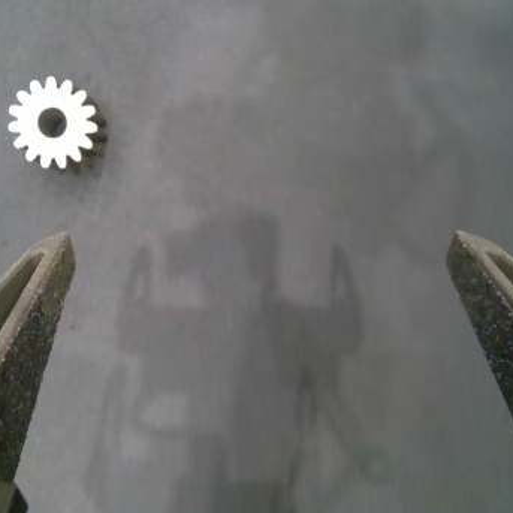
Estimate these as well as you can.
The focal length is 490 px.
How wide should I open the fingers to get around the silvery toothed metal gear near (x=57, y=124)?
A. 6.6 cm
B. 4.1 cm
B
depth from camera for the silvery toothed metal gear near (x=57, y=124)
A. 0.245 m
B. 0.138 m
A
